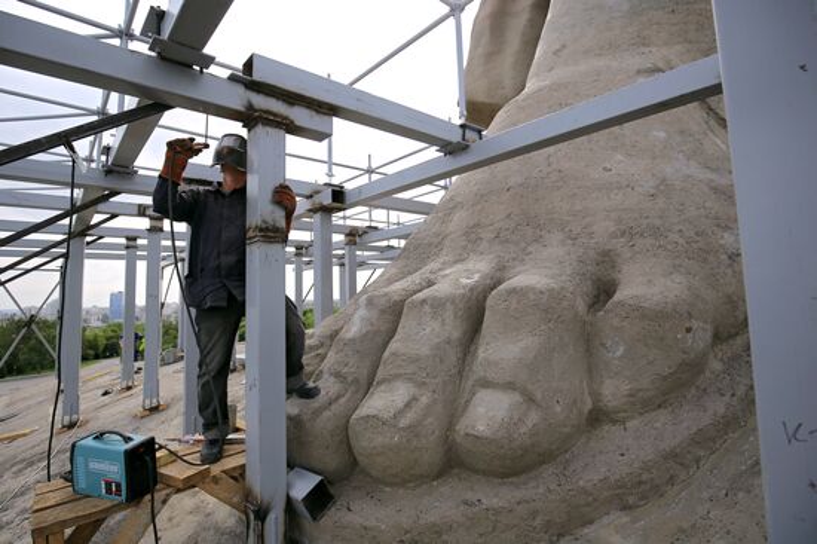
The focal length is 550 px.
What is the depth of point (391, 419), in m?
2.785
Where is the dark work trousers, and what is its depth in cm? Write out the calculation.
Pixel: (222, 354)
Edges: (199, 413), (287, 298)
Apparent span = √((287 - 199)² + (413 - 298)²) = 145 px
Actual span ≈ 81.9 cm
Depth = focal length · actual span / apparent span = 550 · 81.9 / 145 = 310.7 cm
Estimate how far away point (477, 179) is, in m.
4.432
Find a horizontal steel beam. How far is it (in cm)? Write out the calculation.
Pixel: (557, 127)
Edges: (346, 201), (718, 73)
Apparent span = √((718 - 346)² + (201 - 73)²) = 393 px
Actual span ≈ 208.8 cm
Depth = focal length · actual span / apparent span = 550 · 208.8 / 393 = 292.2 cm
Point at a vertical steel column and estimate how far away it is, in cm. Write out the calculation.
Pixel: (190, 360)
Edges: (187, 228), (192, 433)
Apparent span = √((192 - 187)² + (433 - 228)²) = 205 px
Actual span ≈ 177.2 cm
Depth = focal length · actual span / apparent span = 550 · 177.2 / 205 = 475.4 cm
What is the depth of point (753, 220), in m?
1.641
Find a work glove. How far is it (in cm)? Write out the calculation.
Pixel: (285, 202)
Edges: (281, 183), (288, 234)
Apparent span = √((288 - 281)² + (234 - 183)²) = 51 px
Actual span ≈ 26.9 cm
Depth = focal length · actual span / apparent span = 550 · 26.9 / 51 = 290.1 cm
